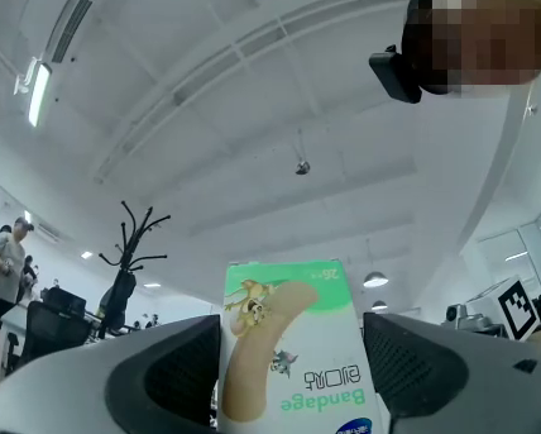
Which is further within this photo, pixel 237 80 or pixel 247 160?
pixel 247 160

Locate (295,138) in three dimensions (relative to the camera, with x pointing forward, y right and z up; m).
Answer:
(1.772, 0.228, 0.764)

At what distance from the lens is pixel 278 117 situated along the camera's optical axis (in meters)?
1.637

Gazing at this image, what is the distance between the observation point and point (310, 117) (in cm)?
158.7

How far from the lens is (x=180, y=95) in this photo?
156.0cm

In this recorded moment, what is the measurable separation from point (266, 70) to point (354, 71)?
27.63 inches

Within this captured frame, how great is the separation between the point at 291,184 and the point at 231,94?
3.698 ft

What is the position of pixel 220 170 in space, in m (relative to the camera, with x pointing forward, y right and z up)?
(2.171, -0.579, 0.540)

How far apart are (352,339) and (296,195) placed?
2275mm

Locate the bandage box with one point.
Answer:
(296, 371)

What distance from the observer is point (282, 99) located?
150.9 centimetres

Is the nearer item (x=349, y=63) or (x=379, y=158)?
(x=349, y=63)

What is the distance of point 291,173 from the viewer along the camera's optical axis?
2.086 meters

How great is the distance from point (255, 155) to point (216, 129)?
47.0cm

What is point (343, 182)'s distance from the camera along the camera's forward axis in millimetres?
2055

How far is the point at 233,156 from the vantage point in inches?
78.81

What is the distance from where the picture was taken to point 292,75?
1.344 m
